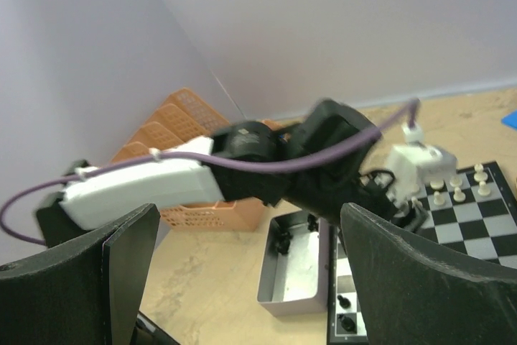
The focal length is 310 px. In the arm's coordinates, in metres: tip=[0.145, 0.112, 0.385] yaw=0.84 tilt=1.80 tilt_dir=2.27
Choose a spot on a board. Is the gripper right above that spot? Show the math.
Board: pixel (480, 226)
Spot straight below the gripper: below the image
Offset right in the image ≈ 0.160 m
Offset up in the image ≈ 0.204 m
Image right, in the arm's axes = (cos(yaw), sin(yaw)) = (cos(0.84), sin(0.84)) = (0.667, 0.745)
Image up, in the arm's axes = (-sin(yaw), cos(yaw)) = (-0.745, 0.667)
Move = offset right × image right + offset up × image up = 0.160 × (0.667, 0.745) + 0.204 × (-0.745, 0.667) = (-0.045, 0.255) m
New position = tip + move = (0.145, 0.112) + (-0.045, 0.255) = (0.100, 0.367) m
Length of the move = √((-0.045)² + 0.255²) = 0.259 m
Lined up (within 0.02 m)? 0.259 ≥ 0.02, so no
